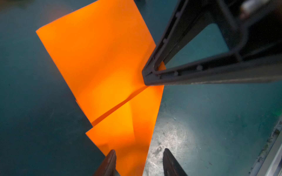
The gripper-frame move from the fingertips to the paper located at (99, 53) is 48 mm to the left, 75 mm up and 71 mm forward.
